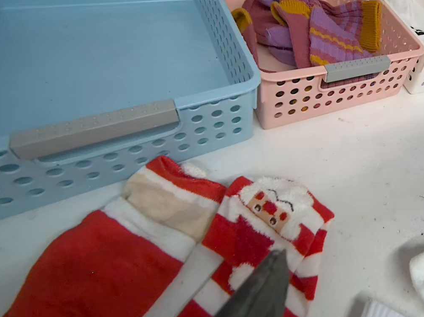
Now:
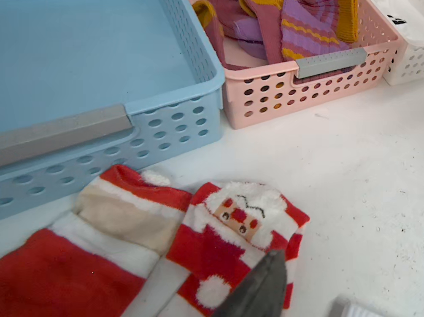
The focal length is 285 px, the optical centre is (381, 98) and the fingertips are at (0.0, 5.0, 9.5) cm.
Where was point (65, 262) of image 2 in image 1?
[115, 241]
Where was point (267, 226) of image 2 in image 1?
[296, 220]
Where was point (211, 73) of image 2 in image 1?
[248, 74]
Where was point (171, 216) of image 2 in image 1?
[207, 206]
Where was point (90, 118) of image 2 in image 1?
[144, 110]
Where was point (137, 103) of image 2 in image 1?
[183, 99]
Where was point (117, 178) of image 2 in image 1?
[161, 168]
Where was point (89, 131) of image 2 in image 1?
[142, 123]
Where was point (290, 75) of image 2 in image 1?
[318, 79]
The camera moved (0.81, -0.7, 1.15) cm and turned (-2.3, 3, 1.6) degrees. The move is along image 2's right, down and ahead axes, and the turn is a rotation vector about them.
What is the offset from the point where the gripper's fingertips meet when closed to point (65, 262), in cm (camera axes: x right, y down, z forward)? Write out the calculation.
Match in image 1: (115, 241)
Lens distortion: small
With the camera's turn undone = (115, 241) rotated by (2.3, -3, -1.6) degrees = (96, 242)
Disparity in x = 96 - 65 = 31 px
Pixels from centre = 96 - 381 = -285 px
Depth = (focal length * move right - pixels from centre * move ahead) / disparity = (285 * 0.81 - (-285) * 1.15) / 31 = (230.85 - (-327.75)) / 31 = 558.6 / 31 = 18.0 cm
Right of the camera ≈ -20.0 cm
Down from the camera ≈ 9.8 cm
From the fingertips = (right, down, depth) - fingertips = (-20.0, 9.8, 18.0) - (0.0, 5.0, 9.5) = (-20.0, 4.8, 8.5) cm
If I closed now, would that point be between the fingertips? no
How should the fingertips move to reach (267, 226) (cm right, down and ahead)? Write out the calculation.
Match in image 1: (296, 220)
Lens distortion: small
With the camera's turn undone = (296, 220) rotated by (2.3, -3, -1.6) degrees = (284, 211)
Disparity in x = 284 - 267 = 17 px
Pixels from centre = 284 - 381 = -97 px
Depth = (focal length * move right - pixels from centre * move ahead) / disparity = (285 * 0.81 - (-97) * 1.15) / 17 = (230.85 - (-111.55)) / 17 = 342.4 / 17 = 20.1 cm
Right of the camera ≈ -8.1 cm
Down from the camera ≈ 8.6 cm
From the fingertips = (right, down, depth) - fingertips = (-8.1, 8.6, 20.1) - (0.0, 5.0, 9.5) = (-8.1, 3.6, 10.6) cm
If I closed now, would that point be between the fingertips? no
